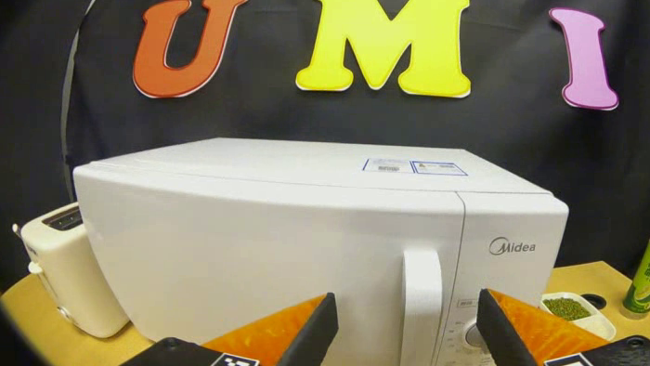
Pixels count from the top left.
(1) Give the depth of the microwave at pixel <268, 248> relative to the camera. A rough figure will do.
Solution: 174 millimeters
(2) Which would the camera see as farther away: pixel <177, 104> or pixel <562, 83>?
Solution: Pixel <177, 104>
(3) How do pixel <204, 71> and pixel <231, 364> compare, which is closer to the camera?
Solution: Pixel <231, 364>
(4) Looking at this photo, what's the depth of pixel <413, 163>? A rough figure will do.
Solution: 257 millimeters
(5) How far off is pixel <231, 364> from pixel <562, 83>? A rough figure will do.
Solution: 703 millimeters
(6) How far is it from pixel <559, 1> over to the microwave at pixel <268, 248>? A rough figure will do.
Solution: 794 millimeters
